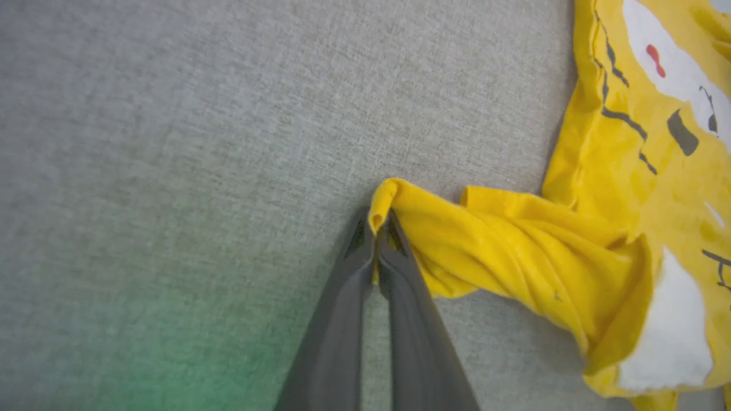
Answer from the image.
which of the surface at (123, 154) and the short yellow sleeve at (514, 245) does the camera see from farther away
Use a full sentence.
From the camera's viewpoint, the farther of the surface at (123, 154) and the short yellow sleeve at (514, 245) is the short yellow sleeve at (514, 245).

